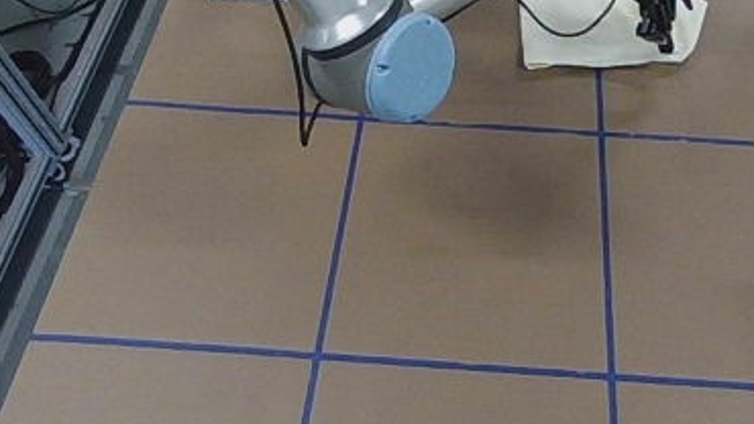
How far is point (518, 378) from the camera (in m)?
1.007
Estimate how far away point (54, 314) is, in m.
1.060
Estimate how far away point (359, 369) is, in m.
1.013
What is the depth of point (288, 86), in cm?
129.7
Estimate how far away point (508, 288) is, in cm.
108.5
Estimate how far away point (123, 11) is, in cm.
248.9
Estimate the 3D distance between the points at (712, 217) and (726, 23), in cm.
42.3
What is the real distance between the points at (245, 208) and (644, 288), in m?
0.610
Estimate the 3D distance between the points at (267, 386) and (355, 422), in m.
0.130
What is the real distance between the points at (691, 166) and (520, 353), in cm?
42.2
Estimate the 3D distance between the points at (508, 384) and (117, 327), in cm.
54.9
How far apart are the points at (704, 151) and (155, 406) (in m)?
0.893
